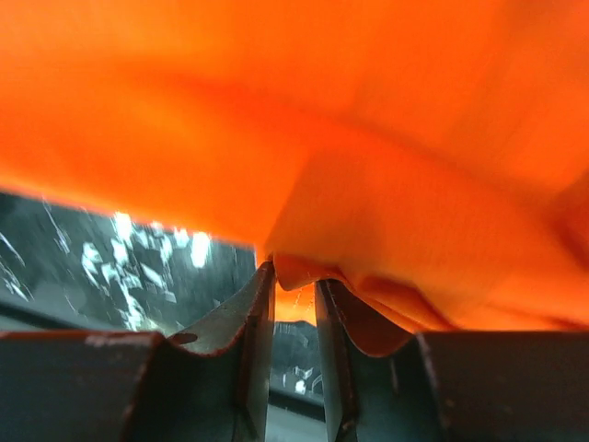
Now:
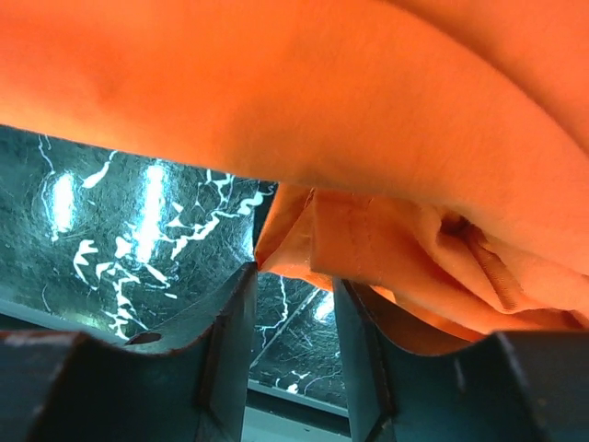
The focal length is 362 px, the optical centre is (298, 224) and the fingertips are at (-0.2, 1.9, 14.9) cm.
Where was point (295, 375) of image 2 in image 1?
[302, 372]
